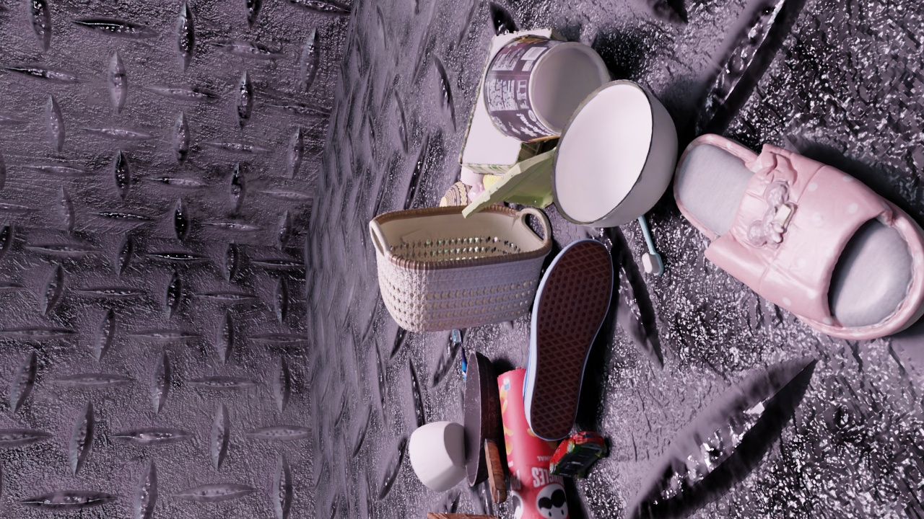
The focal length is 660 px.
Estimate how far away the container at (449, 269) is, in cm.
93.7
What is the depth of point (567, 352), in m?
0.762
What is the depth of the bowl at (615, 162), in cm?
69.3
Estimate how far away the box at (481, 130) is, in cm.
92.3
